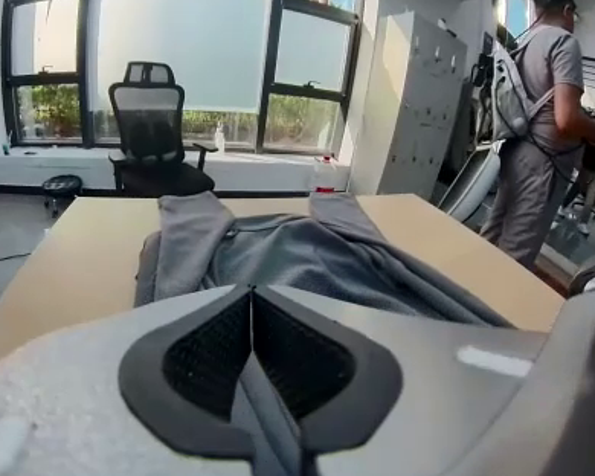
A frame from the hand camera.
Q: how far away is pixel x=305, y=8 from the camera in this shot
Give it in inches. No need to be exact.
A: 54 in
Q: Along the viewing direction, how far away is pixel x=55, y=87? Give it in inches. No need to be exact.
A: 38 in
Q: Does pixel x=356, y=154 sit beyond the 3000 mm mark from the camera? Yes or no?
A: No
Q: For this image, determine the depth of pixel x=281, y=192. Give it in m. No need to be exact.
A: 2.12 m
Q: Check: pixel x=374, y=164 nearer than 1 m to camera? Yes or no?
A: No
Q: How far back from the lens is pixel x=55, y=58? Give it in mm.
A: 815 mm
